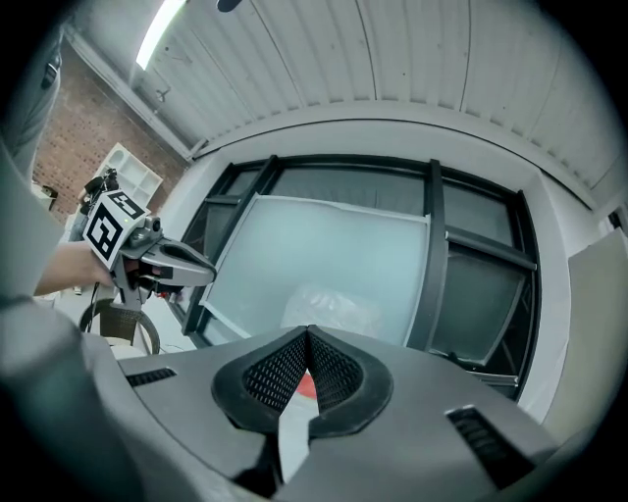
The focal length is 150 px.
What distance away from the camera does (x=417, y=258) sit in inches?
31.26

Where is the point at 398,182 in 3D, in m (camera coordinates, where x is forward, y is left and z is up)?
(1.071, -0.701, 0.571)

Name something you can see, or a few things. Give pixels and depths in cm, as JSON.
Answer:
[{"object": "plastic bag", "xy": [335, 304], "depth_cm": 31.1}]

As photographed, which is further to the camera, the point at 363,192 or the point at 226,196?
the point at 226,196

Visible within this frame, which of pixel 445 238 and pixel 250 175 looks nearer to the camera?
pixel 445 238

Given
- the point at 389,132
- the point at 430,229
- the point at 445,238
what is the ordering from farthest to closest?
1. the point at 389,132
2. the point at 430,229
3. the point at 445,238

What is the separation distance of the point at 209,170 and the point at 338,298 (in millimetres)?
2201

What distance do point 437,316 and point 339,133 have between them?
147.1 cm

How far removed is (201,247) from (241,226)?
86.3 cm

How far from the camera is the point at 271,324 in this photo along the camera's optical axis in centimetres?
92.2

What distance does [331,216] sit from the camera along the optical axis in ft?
3.473

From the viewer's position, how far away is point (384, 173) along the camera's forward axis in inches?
44.81

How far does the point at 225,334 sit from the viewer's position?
1.054 meters

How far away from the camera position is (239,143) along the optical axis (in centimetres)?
144.0

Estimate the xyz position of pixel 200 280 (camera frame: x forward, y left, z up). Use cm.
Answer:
(17.7, 15.9, -4.1)

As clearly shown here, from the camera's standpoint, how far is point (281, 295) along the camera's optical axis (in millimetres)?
969

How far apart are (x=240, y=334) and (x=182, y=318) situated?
2.689 feet

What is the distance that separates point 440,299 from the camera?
61.9cm
